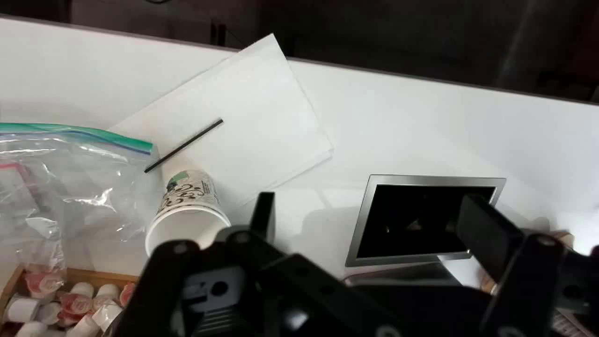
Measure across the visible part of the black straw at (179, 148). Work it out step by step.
True size ≈ 11.9 cm
Edges: (144, 172), (222, 120)
Size in the image = √((222 - 144)² + (172 - 120)²) = 94 px
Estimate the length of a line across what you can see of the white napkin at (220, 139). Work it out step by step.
True size ≈ 21.0 cm
Edges: (162, 172), (303, 93)
Size in the image = √((303 - 162)² + (172 - 93)²) = 162 px
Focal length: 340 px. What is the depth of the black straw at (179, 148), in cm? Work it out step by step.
Depth = focal length · true size / size in the image = 340 · 11.9 / 94 = 43.0 cm
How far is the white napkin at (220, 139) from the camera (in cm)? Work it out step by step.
Depth = focal length · true size / size in the image = 340 · 21.0 / 162 = 44.1 cm
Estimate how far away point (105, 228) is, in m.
0.457
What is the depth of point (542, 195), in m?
0.679
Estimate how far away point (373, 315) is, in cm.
7.3
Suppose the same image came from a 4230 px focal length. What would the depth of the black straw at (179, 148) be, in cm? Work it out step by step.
Depth = focal length · true size / size in the image = 4230 · 11.9 / 94 = 535.5 cm
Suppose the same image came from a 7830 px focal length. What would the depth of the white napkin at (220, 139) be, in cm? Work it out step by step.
Depth = focal length · true size / size in the image = 7830 · 21.0 / 162 = 1015.0 cm
